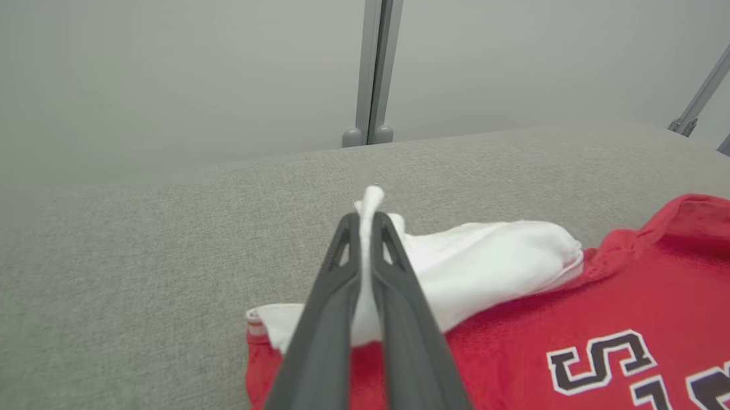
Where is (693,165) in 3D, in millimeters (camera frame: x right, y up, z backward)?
(416, 50, -383)

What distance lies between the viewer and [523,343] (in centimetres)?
17.1

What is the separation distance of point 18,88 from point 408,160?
0.53 m

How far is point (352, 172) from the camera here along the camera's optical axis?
302 millimetres

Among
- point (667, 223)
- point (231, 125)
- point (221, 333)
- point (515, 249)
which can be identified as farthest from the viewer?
point (231, 125)

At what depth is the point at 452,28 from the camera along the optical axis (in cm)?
57.6

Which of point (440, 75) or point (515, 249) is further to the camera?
point (440, 75)

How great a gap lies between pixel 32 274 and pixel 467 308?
246 millimetres

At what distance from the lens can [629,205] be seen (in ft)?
0.94

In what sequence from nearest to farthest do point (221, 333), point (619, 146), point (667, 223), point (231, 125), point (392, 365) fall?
point (392, 365) < point (221, 333) < point (667, 223) < point (619, 146) < point (231, 125)

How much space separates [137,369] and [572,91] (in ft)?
3.08

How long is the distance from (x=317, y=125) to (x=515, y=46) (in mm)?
428

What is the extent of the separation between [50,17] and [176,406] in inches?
20.10

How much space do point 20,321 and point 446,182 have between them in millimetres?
296

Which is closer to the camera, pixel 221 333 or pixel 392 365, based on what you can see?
pixel 392 365

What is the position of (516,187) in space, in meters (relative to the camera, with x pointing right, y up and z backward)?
(0.140, 0.016, -0.295)

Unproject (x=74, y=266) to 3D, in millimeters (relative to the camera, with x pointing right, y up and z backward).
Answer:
(-177, -38, -196)

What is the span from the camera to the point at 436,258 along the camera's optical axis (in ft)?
0.42

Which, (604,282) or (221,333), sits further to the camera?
(604,282)

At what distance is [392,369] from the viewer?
62 mm

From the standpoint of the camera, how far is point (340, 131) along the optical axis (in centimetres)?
62.8

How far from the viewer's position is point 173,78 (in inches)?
18.85

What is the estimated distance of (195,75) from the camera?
48.6cm
